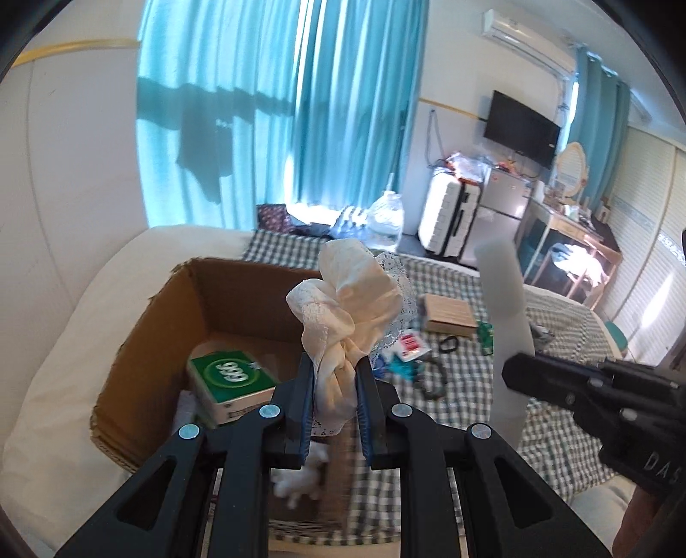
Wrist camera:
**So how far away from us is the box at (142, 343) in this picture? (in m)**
approx. 0.23 m

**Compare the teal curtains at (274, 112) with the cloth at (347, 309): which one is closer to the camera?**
the cloth

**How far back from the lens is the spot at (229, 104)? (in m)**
approx. 0.85 m

